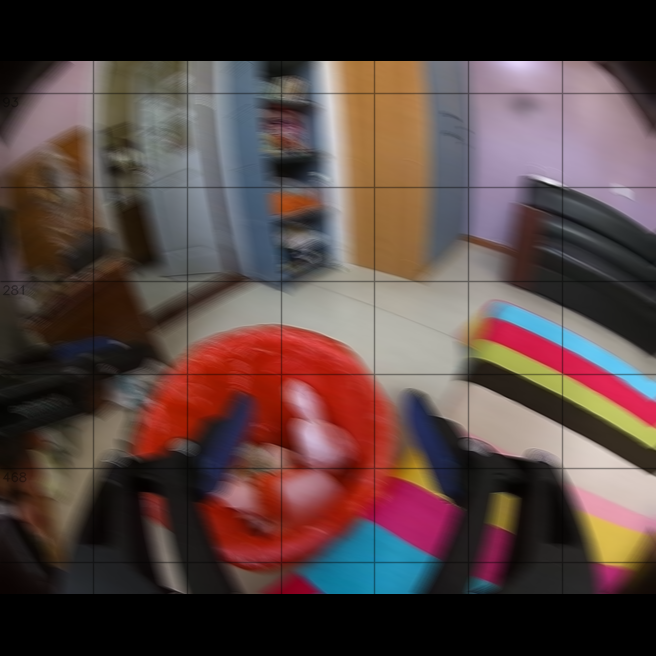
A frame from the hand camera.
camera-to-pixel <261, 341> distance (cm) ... 31.4
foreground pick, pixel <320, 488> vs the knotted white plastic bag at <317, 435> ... pixel <320, 488>
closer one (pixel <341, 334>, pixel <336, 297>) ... pixel <341, 334>
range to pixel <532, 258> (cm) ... 111.5
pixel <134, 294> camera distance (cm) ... 70.7
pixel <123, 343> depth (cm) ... 71.5
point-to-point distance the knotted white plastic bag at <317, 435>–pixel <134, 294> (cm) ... 84.1
